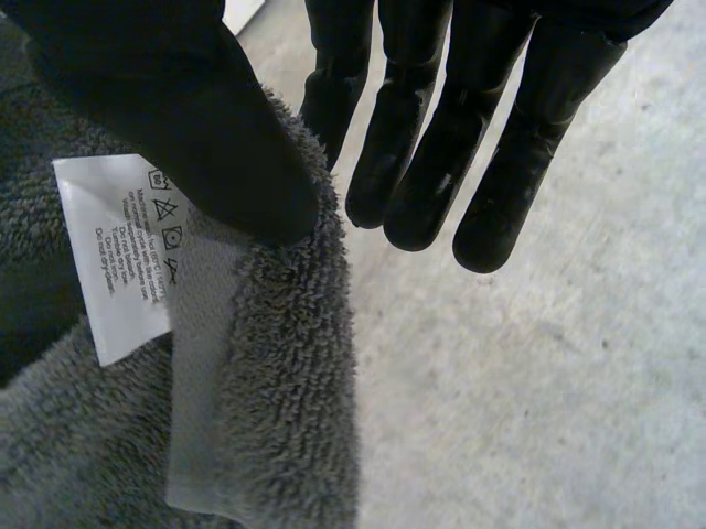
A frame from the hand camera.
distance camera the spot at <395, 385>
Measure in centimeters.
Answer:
about 69.0 cm
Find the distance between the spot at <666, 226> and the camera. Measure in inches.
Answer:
about 25.4 in
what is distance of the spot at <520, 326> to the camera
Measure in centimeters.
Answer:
about 66.4 cm
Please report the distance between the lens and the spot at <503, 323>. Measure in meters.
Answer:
about 0.672 m
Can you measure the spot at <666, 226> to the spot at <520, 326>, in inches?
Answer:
about 10.4 in
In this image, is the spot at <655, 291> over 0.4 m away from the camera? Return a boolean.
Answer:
true
